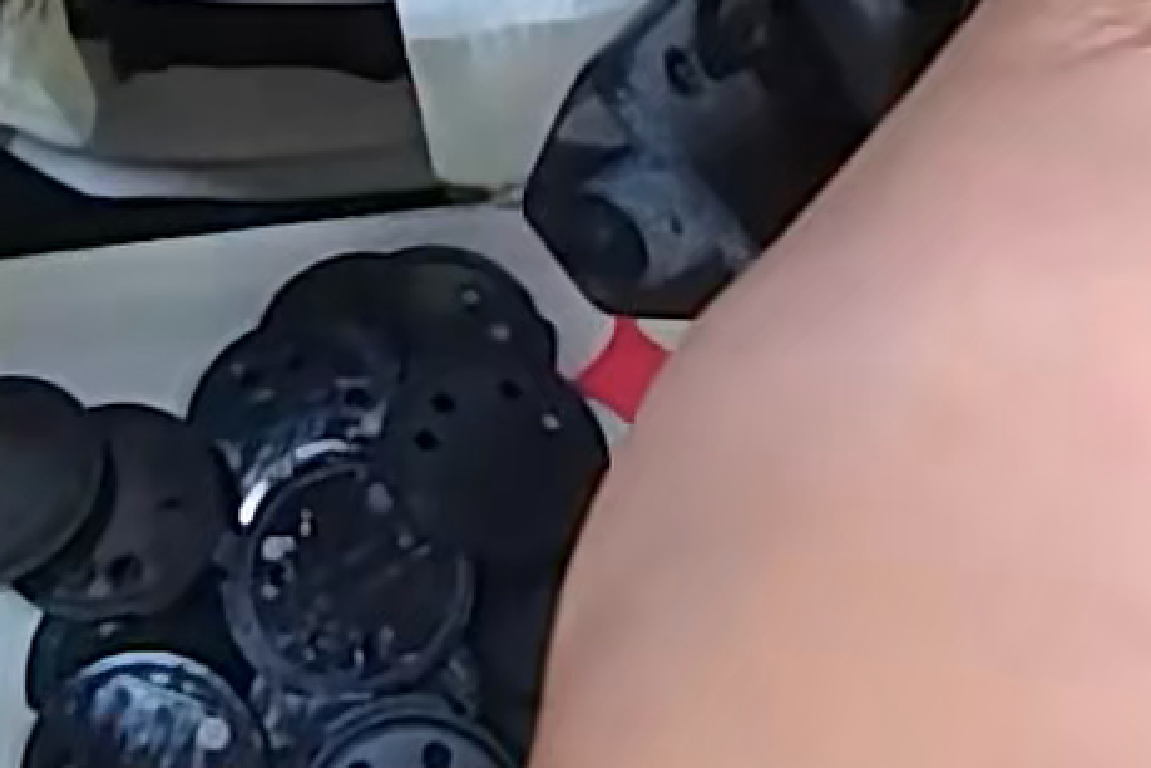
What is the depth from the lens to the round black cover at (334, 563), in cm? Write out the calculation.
Edges: (223, 578), (475, 577)
Physical size parallel to the image plane ≈ 3.2 cm
Apparent size = √((475 - 223)² + (578 - 577)²) = 252 px
Focal length ≈ 1840 px
Distance = focal length × physical size / apparent size = 1840 × 3.2 / 252 = 23.4 cm
